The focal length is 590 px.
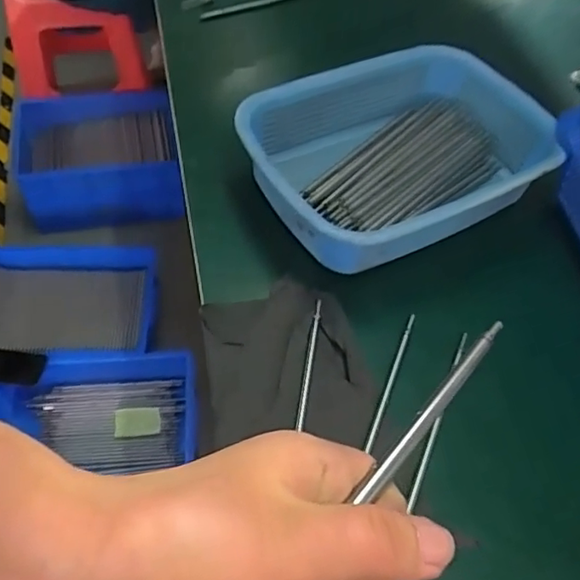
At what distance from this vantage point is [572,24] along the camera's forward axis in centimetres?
97.3

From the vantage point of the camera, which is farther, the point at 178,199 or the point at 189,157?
the point at 178,199

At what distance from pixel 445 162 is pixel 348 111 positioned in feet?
0.442

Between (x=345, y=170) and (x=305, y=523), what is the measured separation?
1.777ft

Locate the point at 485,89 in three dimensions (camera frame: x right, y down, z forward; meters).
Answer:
(0.235, -0.241, 0.712)

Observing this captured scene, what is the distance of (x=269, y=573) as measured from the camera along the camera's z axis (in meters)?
0.146

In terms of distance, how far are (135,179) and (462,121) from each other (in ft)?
2.919

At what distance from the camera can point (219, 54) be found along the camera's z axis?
2.923 ft

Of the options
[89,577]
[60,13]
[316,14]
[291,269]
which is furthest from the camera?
[60,13]

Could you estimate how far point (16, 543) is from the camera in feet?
0.490

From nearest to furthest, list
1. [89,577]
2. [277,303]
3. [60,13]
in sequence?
[89,577], [277,303], [60,13]

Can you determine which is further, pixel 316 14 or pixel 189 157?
pixel 316 14

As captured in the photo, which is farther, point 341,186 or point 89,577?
point 341,186

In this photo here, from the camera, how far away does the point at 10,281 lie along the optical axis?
1.392 meters

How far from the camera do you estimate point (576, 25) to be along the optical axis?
972 millimetres

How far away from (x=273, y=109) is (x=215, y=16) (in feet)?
1.018

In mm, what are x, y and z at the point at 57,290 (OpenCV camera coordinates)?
(-564, 0, 1431)

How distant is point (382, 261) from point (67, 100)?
122.9cm

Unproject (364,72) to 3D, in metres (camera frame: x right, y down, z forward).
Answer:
(0.088, -0.256, 0.697)

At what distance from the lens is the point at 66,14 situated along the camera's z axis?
4.390ft

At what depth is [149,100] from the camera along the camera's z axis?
152.5 centimetres

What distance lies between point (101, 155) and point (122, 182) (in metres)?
0.266

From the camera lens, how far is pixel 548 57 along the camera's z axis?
1012mm
